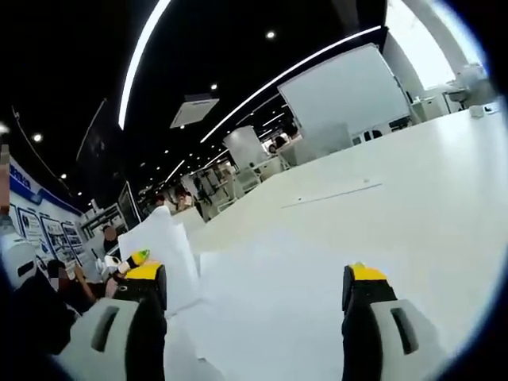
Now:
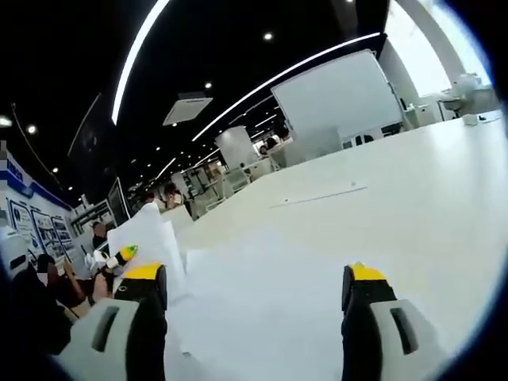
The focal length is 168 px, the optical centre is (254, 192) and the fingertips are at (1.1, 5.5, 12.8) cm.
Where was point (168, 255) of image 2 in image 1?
[181, 259]
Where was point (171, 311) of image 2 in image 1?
[182, 315]
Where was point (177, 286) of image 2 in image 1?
[191, 290]
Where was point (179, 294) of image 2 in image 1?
[193, 297]
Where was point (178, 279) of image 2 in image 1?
[192, 282]
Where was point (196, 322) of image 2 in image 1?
[210, 326]
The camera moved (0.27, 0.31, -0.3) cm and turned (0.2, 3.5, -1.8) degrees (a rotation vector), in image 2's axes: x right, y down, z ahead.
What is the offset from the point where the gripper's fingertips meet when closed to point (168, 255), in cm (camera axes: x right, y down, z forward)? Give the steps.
Match in image 1: (181, 259)
Lens distortion: too large to triangulate
Estimated depth: about 29.3 cm
Right of the camera: about -17.5 cm
Down from the camera: about 12.9 cm
From the fingertips = (right, down, depth) - fingertips = (-17.5, 12.9, 29.3) - (1.1, 5.5, 12.8) = (-18.6, 7.4, 16.5) cm
Between the fingers? no
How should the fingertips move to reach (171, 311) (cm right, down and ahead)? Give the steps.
Match in image 1: (182, 315)
Lens distortion: too large to triangulate
Estimated depth: about 19.5 cm
Right of the camera: about -13.5 cm
Down from the camera: about 19.3 cm
From the fingertips = (right, down, depth) - fingertips = (-13.5, 19.3, 19.5) - (1.1, 5.5, 12.8) = (-14.6, 13.8, 6.7) cm
Between the fingers? no
